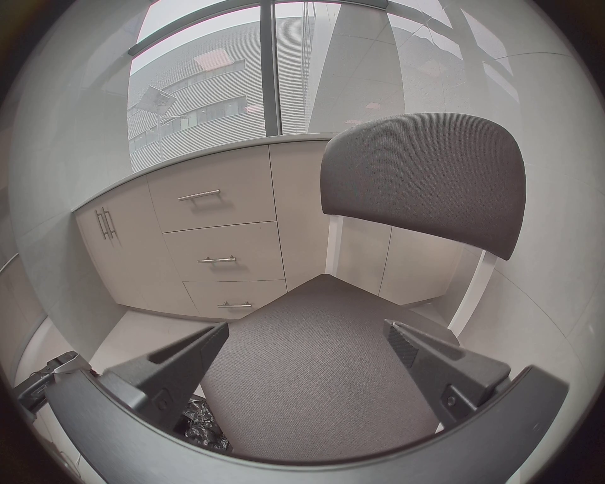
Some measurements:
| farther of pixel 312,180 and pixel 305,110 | pixel 305,110 |
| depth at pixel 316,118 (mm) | 737 |
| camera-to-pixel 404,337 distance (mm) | 65 |
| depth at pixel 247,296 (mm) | 624 |
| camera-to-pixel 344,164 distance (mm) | 309 |
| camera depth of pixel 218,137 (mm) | 769 |
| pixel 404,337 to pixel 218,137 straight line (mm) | 1097 |
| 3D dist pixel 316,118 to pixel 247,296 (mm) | 932 |
